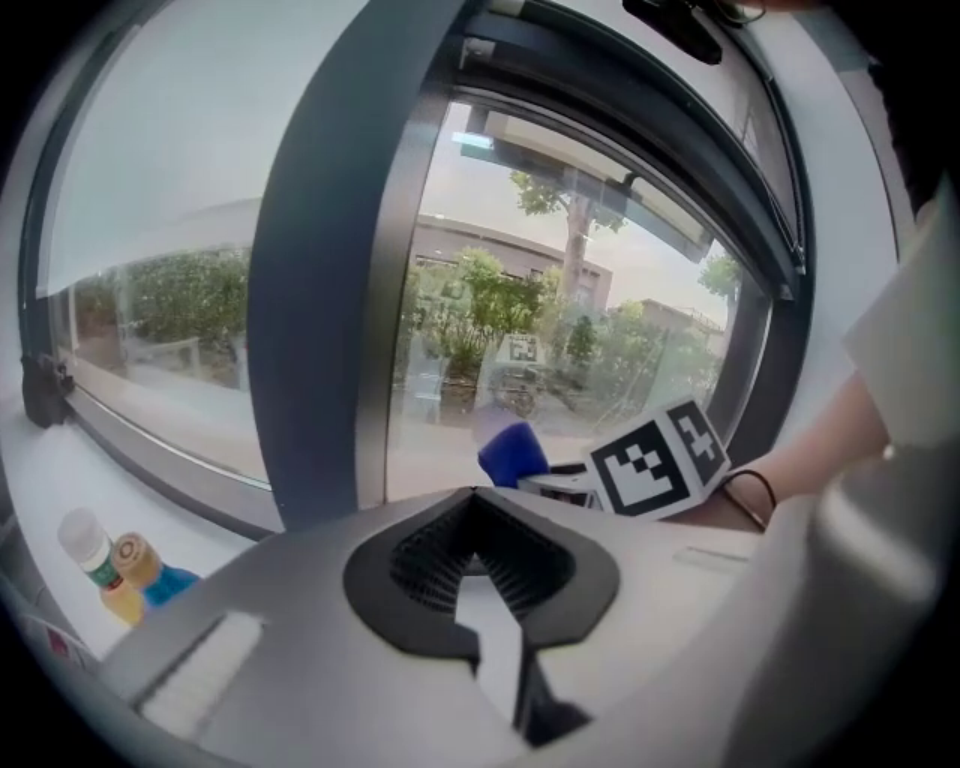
Find the true width of the blue cloth at x=512, y=456. Measure in centimetres. Digits only.
=> 7.2
